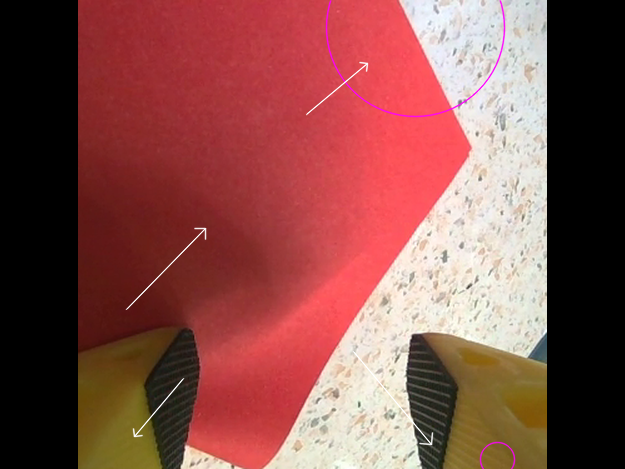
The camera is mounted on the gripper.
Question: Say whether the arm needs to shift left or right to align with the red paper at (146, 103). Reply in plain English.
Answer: The side of the gripper that the red paper at (146, 103) is on is the left.

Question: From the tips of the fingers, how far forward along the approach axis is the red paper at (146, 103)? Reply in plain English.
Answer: Ignoring sideways offset, the red paper at (146, 103) is ahead of the fingertips along the approach axis by 0.3 in.

